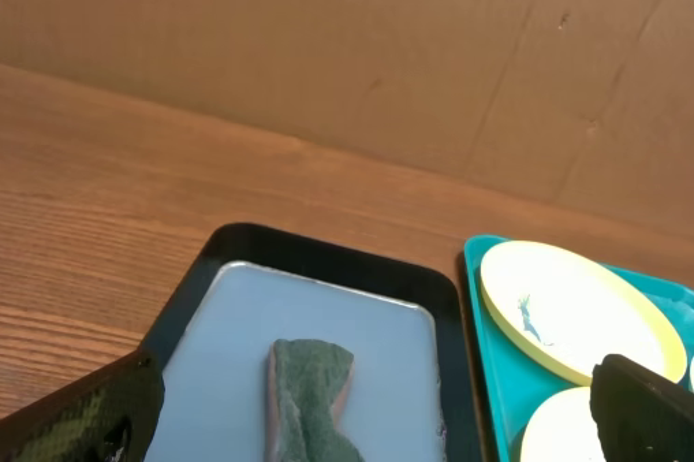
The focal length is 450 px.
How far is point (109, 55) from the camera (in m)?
0.557
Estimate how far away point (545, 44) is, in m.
0.544
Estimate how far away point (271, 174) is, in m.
0.499
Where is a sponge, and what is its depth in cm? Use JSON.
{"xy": [309, 361], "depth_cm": 26.2}
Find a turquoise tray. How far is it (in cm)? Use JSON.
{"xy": [521, 384], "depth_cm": 32.6}
